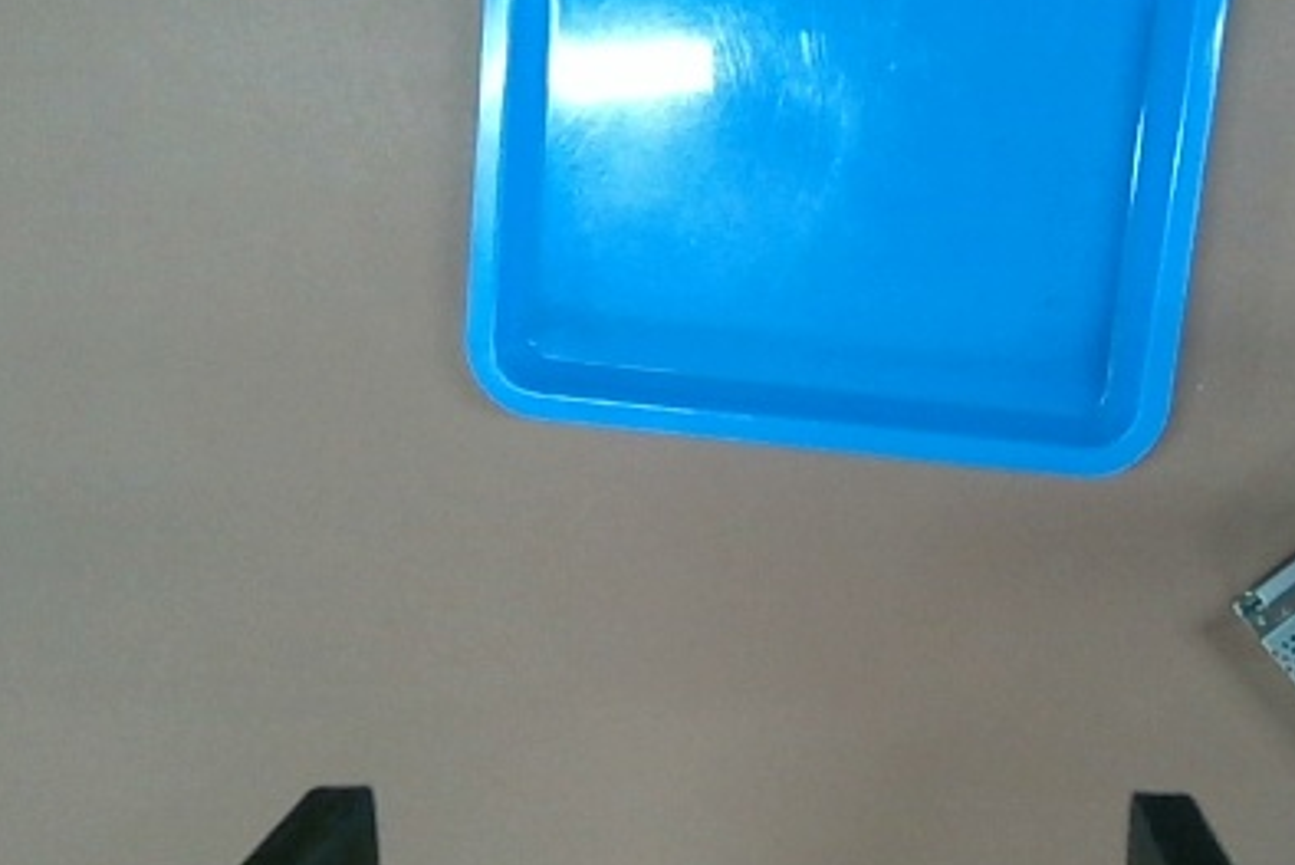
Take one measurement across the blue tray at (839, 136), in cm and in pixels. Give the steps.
Real size ≈ 33.1 cm
Opposite edges: (481, 122), (1197, 193)
Apparent size = √((1197 − 481)² + (193 − 122)²) = 720 px
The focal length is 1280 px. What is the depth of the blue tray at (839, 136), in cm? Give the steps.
Distance = focal length × real size ÷ apparent size = 1280 × 33.1 ÷ 720 = 58.8 cm
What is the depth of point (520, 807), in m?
0.670
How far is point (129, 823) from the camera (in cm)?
67.5
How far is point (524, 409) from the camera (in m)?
0.610
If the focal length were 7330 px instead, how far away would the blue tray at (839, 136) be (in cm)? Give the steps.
Distance = focal length × real size ÷ apparent size = 7330 × 33.1 ÷ 720 = 337.0 cm
